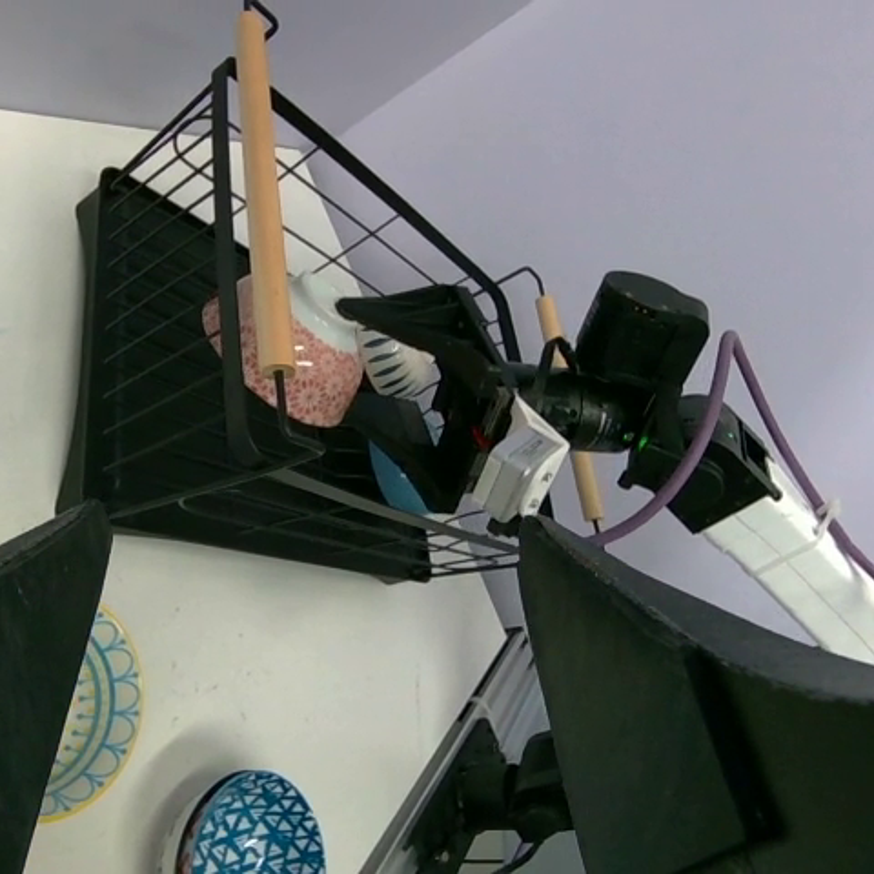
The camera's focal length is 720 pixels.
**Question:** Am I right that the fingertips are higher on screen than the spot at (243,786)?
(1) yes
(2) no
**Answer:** 1

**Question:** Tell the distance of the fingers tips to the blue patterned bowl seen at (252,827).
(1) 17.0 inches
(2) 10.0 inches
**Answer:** 1

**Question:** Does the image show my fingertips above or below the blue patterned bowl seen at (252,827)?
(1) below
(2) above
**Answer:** 2

